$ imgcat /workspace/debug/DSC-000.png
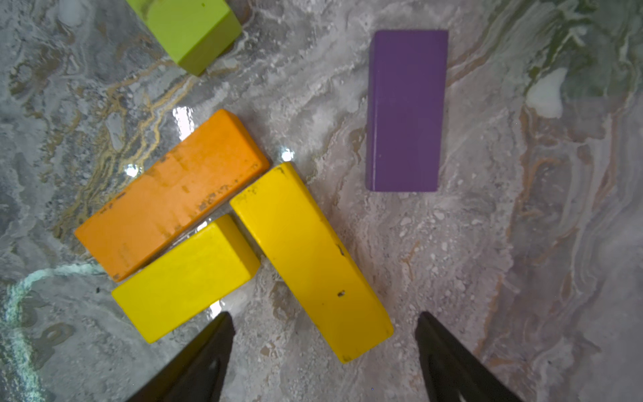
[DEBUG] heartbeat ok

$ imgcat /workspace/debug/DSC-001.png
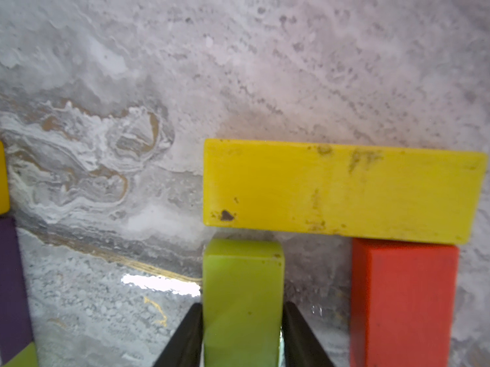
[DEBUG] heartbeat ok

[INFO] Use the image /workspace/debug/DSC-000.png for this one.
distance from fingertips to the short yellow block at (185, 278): 65 millimetres
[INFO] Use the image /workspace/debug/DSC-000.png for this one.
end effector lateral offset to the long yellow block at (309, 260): Left 6 millimetres
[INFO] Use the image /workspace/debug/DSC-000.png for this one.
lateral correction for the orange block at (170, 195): Left
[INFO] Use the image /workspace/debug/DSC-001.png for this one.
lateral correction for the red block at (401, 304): Right 56 millimetres
